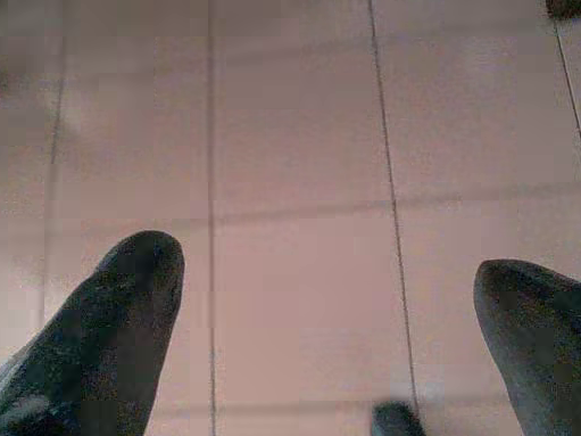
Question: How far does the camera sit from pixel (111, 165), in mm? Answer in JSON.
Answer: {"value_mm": 839}

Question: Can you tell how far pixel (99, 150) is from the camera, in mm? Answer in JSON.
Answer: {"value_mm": 852}

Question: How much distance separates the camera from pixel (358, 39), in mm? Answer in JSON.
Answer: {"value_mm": 823}

